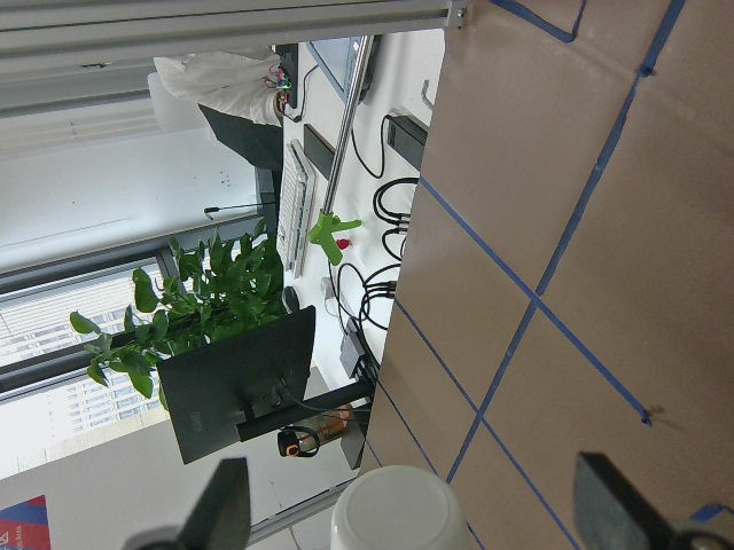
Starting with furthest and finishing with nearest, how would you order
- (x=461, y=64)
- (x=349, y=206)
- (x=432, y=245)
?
(x=349, y=206)
(x=432, y=245)
(x=461, y=64)

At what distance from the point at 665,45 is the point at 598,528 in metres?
0.37

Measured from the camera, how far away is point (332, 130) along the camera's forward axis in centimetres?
109.7

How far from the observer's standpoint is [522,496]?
70.4 centimetres

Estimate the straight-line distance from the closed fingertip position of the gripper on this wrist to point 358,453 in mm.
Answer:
1224

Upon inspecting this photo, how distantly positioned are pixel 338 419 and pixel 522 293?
0.91 metres

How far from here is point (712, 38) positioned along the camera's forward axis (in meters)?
0.35

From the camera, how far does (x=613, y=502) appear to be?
0.12 metres

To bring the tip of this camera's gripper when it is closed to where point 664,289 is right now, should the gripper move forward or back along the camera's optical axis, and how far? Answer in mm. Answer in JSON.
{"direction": "forward", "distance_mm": 271}

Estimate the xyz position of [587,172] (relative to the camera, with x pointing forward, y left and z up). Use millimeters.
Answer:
(467, -191, 90)

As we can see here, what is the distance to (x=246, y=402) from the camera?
118.1cm

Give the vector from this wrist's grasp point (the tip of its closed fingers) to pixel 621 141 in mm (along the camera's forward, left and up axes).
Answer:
(269, -191, 165)

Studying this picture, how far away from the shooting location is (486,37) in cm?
52.9

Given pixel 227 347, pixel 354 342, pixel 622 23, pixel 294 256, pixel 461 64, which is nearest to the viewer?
pixel 622 23

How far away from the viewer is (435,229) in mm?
713

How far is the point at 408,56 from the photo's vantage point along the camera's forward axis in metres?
0.79

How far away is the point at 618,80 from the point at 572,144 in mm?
69

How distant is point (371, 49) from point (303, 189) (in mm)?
501

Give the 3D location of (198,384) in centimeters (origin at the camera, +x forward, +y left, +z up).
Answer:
(104.2, 33.3, -21.4)

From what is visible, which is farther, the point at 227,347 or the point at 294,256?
the point at 294,256

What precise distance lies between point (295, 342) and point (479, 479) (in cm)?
47.9

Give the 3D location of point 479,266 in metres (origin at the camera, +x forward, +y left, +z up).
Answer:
(0.646, -0.134, 0.011)

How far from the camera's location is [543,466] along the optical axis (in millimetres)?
644

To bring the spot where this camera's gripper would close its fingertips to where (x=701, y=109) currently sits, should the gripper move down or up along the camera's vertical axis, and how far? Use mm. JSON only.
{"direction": "up", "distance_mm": 172}

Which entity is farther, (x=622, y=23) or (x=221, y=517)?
(x=622, y=23)

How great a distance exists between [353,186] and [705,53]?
76.6 cm

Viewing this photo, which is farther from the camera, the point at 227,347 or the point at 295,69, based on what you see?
the point at 295,69
